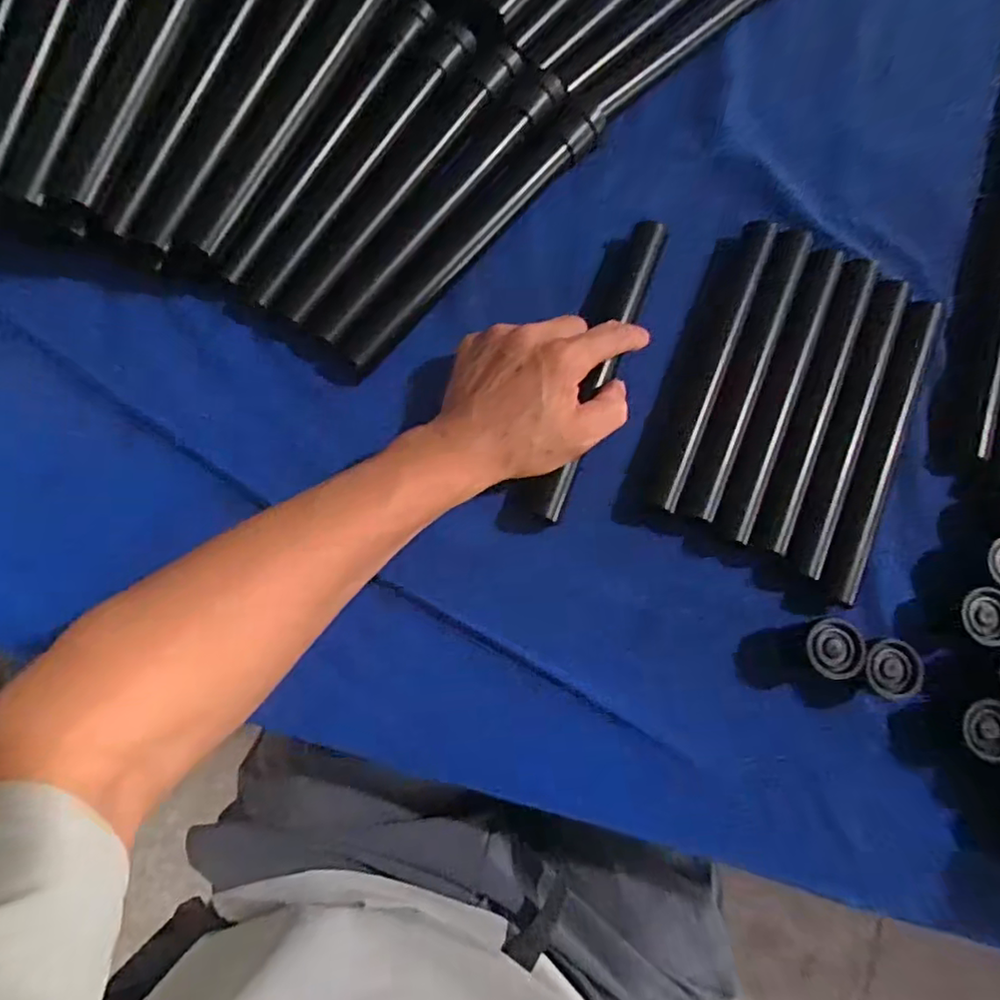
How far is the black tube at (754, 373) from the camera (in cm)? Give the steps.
Endpoints: (797, 231), (695, 518)
True size ≈ 20.6 cm
Apparent size = √((797 - 695)² + (518 - 231)²) = 305 px
Focal length ≈ 600 px
Depth = focal length · true size / apparent size = 600 · 20.6 / 305 = 40.5 cm
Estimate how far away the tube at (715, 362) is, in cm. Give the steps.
Endpoints: (756, 223), (652, 504)
True size ≈ 20.5 cm
Apparent size = √((756 - 652)² + (504 - 223)²) = 300 px
Depth = focal length · true size / apparent size = 600 · 20.5 / 300 = 41.0 cm
